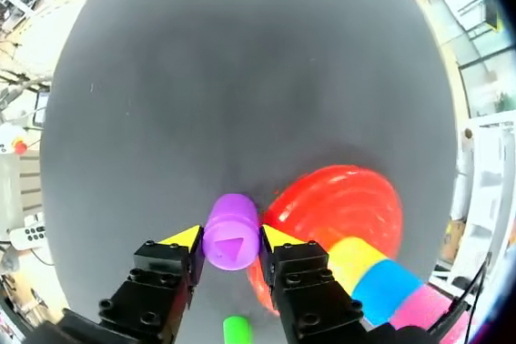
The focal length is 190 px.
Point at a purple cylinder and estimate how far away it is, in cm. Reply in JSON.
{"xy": [232, 228], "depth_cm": 8.4}
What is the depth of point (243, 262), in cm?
8.4
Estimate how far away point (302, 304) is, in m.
0.050
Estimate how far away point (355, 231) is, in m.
0.134
